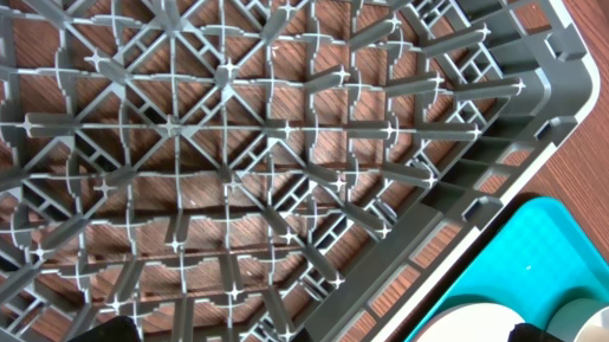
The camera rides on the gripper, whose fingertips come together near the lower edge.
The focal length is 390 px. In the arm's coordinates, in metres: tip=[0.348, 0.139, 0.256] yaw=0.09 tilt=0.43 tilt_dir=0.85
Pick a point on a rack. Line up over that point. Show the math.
Rack: at (240, 166)
Going straight down, the gripper lands at: (231, 193)
Offset right in the image ≈ 0.008 m
Offset up in the image ≈ 0.023 m
Image right, in the arm's axes = (cos(yaw), sin(yaw)) = (cos(0.09), sin(0.09)) = (0.996, 0.090)
Image up, in the arm's axes = (-sin(yaw), cos(yaw)) = (-0.090, 0.996)
Move = offset right × image right + offset up × image up = 0.008 × (0.996, 0.090) + 0.023 × (-0.090, 0.996) = (0.006, 0.024) m
Goal = tip + move = (0.348, 0.139) + (0.006, 0.024) = (0.354, 0.163) m
Distance to move = √(0.006² + 0.024²) = 0.025 m
Lined up before the move (within 0.02 m)? 0.025 ≥ 0.02, so no
